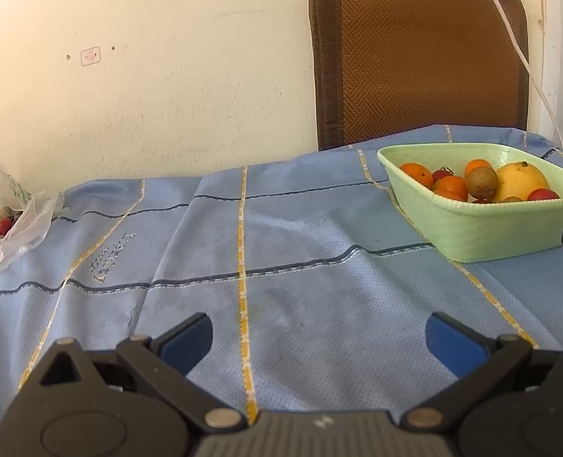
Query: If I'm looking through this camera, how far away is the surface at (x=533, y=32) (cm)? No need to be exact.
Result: 41 cm
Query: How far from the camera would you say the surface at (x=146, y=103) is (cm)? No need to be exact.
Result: 44 cm
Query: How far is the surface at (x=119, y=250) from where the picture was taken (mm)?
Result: 299 mm
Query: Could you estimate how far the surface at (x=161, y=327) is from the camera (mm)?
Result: 200 mm
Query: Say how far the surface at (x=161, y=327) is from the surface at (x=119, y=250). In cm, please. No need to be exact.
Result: 13 cm
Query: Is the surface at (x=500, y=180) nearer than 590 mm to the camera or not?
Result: yes
